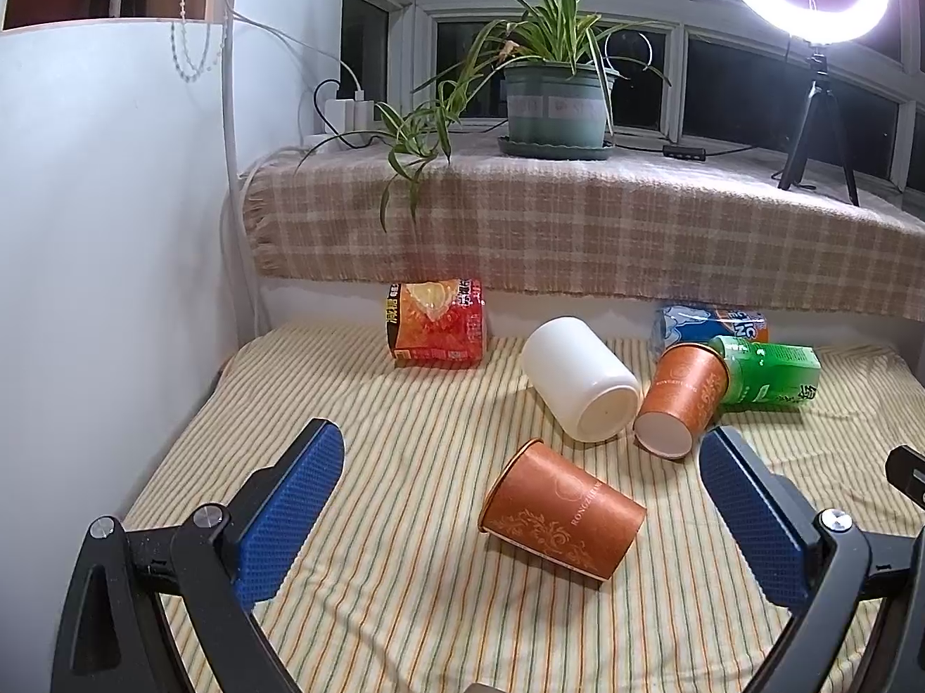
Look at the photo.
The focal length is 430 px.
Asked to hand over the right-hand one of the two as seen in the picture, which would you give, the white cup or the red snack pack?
the white cup
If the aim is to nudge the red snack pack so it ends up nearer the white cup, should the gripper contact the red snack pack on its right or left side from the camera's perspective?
left
